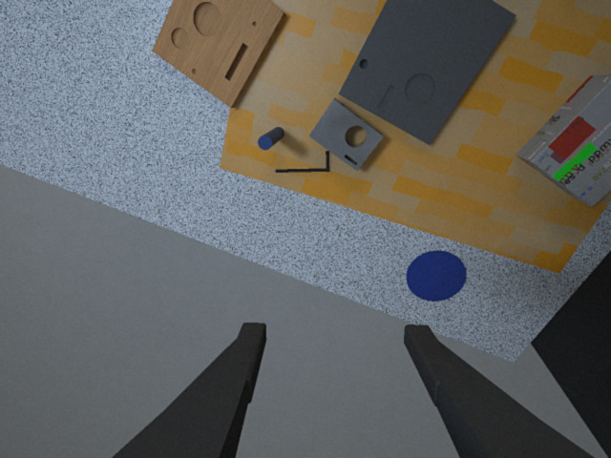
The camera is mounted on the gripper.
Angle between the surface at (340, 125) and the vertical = 90 degrees
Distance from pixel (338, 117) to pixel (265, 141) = 102 millimeters
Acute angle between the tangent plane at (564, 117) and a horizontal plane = 90 degrees
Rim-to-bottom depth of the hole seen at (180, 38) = 4 millimeters
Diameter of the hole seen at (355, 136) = 28 millimeters
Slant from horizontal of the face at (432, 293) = 0 degrees
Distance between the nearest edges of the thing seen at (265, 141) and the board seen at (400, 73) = 89 millimeters
